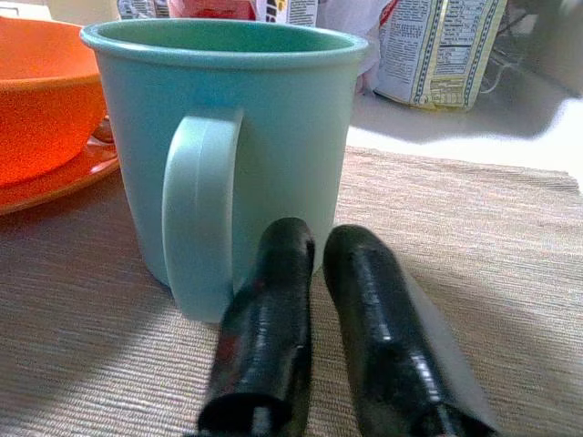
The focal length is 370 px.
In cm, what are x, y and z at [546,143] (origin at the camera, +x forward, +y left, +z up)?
(26.8, -18.5, 5.1)

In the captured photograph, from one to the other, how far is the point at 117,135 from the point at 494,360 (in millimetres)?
131

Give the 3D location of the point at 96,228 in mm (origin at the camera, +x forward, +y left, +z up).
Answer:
(154, 82, -6)

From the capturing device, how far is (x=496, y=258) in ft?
0.50

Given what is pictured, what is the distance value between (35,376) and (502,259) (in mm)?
167

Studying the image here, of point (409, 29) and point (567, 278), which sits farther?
point (409, 29)

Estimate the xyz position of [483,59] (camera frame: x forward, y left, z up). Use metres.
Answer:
(0.317, -0.165, 0.132)

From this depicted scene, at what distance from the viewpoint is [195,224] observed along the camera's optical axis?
0.251ft

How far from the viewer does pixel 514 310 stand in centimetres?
12.8

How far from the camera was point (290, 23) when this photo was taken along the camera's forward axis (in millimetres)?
281

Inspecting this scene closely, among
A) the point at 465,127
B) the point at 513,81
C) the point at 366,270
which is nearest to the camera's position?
the point at 366,270

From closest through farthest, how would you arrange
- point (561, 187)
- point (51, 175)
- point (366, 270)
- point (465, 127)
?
point (366, 270) → point (51, 175) → point (561, 187) → point (465, 127)

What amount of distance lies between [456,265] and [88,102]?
161mm

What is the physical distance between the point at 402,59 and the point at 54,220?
28.8 cm

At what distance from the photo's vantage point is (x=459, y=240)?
162 millimetres

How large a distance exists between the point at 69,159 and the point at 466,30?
30.4 cm

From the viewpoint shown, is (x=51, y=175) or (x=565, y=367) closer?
(x=565, y=367)

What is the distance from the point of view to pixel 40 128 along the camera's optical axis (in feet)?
0.45

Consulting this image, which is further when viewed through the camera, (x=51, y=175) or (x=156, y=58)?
(x=51, y=175)

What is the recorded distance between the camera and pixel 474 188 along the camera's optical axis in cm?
20.6

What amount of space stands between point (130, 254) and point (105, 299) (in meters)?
0.02

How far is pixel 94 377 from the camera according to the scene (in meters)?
0.10

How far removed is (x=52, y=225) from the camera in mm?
154
